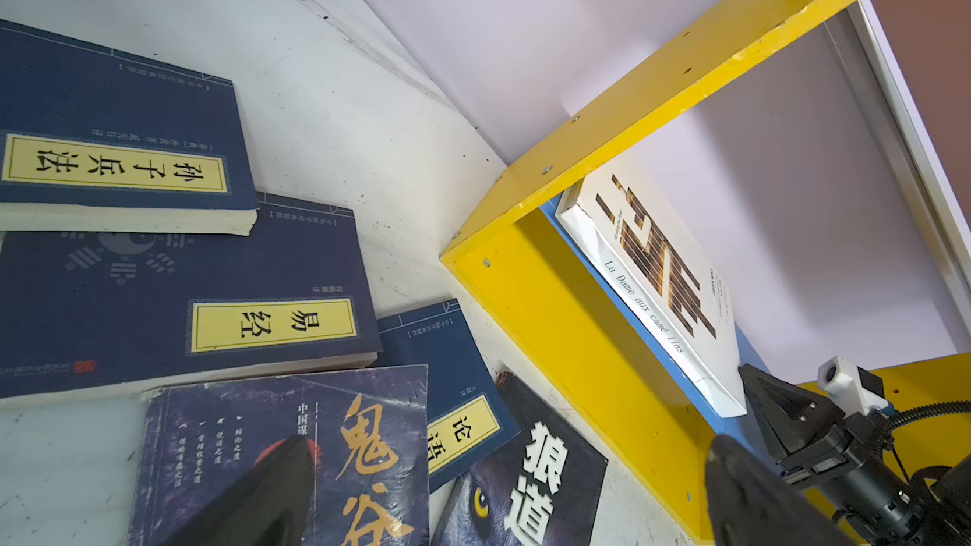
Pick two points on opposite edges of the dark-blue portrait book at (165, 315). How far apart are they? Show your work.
Real span ~ 8.8 cm
Endpoints: (156, 234), (173, 383)
Span in pixels = sqrt((173 - 156)**2 + (383 - 234)**2) = 150 px
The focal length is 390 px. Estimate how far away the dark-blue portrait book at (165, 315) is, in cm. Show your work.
Distance from the camera = focal length * real span / span in pixels = 390 * 8.8 / 150 = 22.9 cm
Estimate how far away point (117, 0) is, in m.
0.288
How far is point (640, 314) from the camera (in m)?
0.354
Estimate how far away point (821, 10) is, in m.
0.206
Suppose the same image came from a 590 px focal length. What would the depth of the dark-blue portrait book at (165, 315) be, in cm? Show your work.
Distance from the camera = focal length * real span / span in pixels = 590 * 8.8 / 150 = 34.6 cm
